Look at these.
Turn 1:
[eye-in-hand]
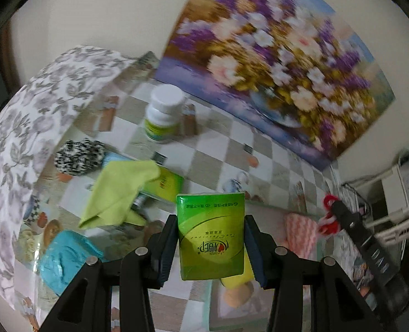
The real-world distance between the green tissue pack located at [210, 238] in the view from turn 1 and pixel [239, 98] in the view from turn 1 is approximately 36.9 centimeters.
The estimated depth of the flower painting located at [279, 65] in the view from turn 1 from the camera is 31.3 centimeters.
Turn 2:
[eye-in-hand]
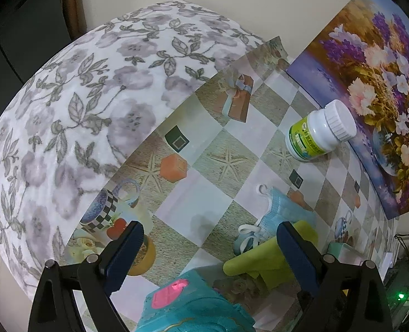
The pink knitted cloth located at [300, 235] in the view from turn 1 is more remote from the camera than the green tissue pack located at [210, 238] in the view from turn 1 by 17.3 centimeters.
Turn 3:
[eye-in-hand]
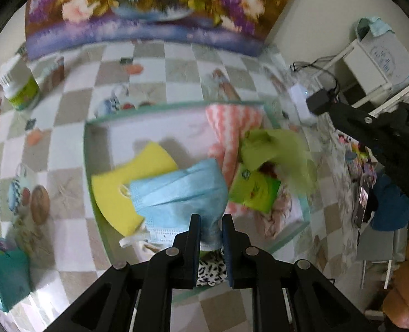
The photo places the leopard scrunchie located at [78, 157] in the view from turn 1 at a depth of 21.5 centimeters.
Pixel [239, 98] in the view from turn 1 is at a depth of 39.3 centimeters.
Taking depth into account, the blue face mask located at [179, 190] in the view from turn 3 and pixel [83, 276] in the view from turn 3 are 18.0 centimeters apart.
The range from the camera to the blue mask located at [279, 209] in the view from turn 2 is 19.3 centimeters.
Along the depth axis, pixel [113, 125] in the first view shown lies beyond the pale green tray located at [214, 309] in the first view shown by 8.3 centimeters.
